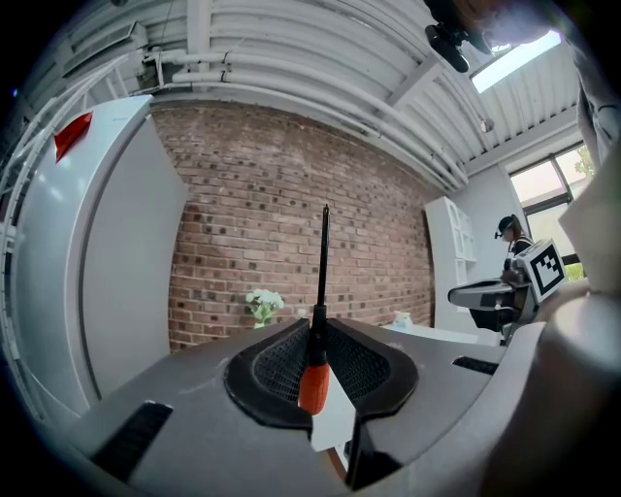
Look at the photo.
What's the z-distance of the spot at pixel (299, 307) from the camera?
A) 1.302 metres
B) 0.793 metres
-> B) 0.793 metres
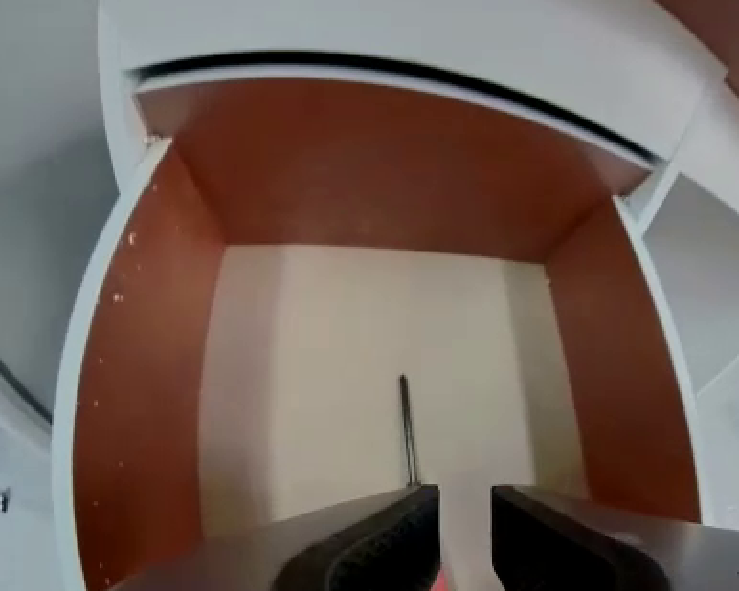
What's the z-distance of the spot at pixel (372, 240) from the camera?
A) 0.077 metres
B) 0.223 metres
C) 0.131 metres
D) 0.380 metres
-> B) 0.223 metres
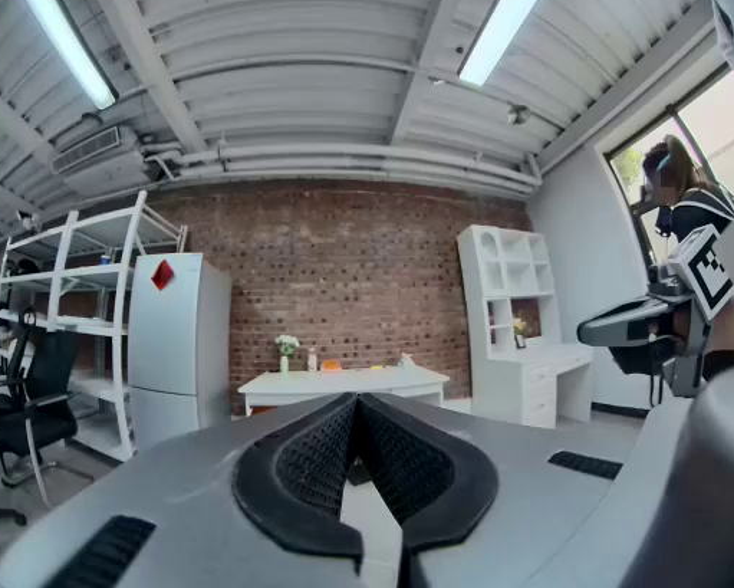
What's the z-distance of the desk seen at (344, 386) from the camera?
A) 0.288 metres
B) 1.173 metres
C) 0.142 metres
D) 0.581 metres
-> B) 1.173 metres
